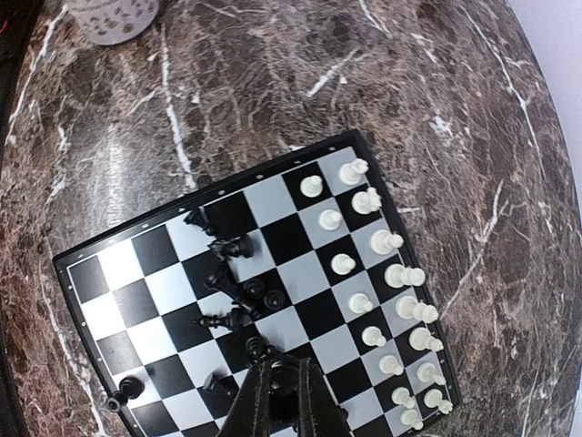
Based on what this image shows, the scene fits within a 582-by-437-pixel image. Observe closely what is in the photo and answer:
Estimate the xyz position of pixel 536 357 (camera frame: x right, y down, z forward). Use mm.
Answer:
(306, 166, 264)

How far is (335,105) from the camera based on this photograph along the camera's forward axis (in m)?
0.271

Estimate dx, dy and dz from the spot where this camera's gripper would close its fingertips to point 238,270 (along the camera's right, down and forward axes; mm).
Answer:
(-33, -14, 133)

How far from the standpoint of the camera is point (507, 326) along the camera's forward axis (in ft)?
0.865

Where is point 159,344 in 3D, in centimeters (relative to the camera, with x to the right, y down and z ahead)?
(-9.4, 9.5, 21.2)

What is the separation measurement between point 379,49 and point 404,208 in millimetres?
172

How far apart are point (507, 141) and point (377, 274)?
0.238 metres

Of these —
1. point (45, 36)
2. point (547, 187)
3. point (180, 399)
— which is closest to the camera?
point (180, 399)

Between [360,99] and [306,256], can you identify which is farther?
[360,99]

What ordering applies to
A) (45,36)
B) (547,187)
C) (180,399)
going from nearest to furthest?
(180,399) < (45,36) < (547,187)

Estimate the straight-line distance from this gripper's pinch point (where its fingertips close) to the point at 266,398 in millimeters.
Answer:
24

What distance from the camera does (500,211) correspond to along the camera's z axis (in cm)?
27.8

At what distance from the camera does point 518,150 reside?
0.293m

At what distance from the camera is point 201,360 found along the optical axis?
21.4 cm

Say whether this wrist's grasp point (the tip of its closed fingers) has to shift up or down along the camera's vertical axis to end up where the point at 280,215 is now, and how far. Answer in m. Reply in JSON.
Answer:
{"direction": "up", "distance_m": 0.055}

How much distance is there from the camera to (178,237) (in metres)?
0.225

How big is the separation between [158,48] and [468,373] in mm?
452

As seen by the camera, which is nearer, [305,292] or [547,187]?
[305,292]

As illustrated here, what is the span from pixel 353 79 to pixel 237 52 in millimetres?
115

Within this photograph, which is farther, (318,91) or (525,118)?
(525,118)

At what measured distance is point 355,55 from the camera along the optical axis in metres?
0.282

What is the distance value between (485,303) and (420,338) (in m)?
0.101

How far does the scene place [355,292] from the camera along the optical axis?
234mm

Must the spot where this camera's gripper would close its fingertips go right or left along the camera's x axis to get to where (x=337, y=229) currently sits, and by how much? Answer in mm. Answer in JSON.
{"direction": "right", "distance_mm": 42}

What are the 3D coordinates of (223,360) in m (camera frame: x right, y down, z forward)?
(-0.045, 0.107, 0.216)

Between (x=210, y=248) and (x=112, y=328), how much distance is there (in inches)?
4.10

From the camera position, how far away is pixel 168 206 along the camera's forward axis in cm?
22.8
